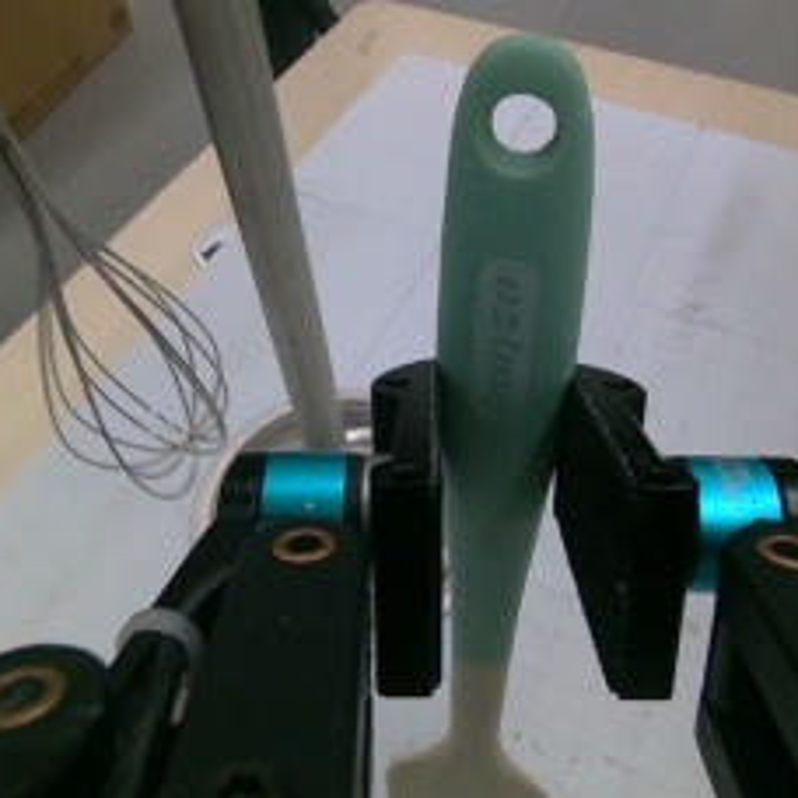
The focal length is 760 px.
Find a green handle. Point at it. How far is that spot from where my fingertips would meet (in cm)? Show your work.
Where the fingertips would meet: pixel (492, 441), depth: about 11.4 cm
Green handle: pixel (516, 208), depth: about 8.6 cm
Forward = object depth - fingertip depth = 8.6 - 11.4 = -2.8 cm
Right of the fingertips: about 0.0 cm
Down from the fingertips: about -2.8 cm
Straight-line distance = sqrt(forward^2 + right^2 + down^2) = sqrt((-2.8)^2 + 0.0^2 + (-2.8)^2) = 4.0 cm
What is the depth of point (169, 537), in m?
0.378
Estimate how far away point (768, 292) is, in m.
0.470
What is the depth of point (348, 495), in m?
0.077
